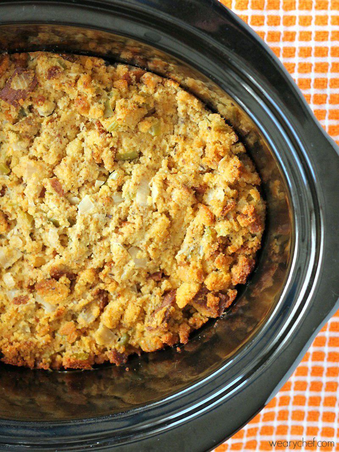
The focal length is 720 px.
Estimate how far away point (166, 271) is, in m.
0.45
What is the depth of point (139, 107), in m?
0.44
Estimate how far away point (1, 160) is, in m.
0.44
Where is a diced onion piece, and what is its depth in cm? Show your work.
Location: (143, 192)
Edge pixels: (140, 205), (145, 177)
Size in the image = √((145 - 140)² + (205 - 177)²) = 28 px
Physical size ≈ 1.7 cm
Distance = focal length × physical size / size in the image = 720 × 1.7 / 28 = 43.7 cm
